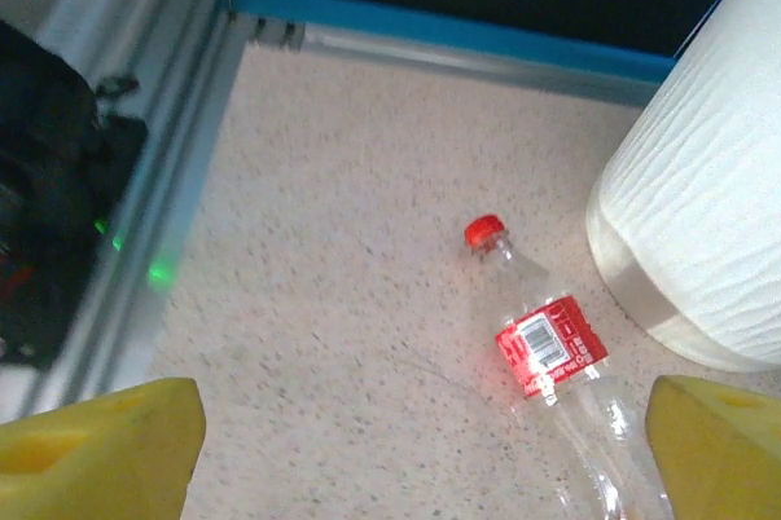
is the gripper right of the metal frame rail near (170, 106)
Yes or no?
Yes
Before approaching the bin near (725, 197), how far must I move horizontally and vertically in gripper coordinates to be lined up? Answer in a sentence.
Aligning the claw with the bin near (725, 197) in the gripper's frame takes 6.7 inches right and 1.7 inches down.
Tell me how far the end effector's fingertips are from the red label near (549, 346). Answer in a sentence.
From the fingertips, the distance to the red label near (549, 346) comes to 9.7 inches.
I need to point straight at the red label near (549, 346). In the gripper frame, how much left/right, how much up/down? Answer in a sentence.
To center the red label near (549, 346) on the tool axis, the gripper moves 3.2 inches right and 5.6 inches down.
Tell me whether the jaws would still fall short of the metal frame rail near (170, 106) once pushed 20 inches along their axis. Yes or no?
No
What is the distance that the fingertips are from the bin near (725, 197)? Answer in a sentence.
Distance from the claw tips to the bin near (725, 197) is estimated at 10.1 inches.
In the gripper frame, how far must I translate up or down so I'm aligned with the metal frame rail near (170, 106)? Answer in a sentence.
For the arm to point straight at the metal frame rail near (170, 106), its up/down shift in gripper coordinates is 1.4 inches down.
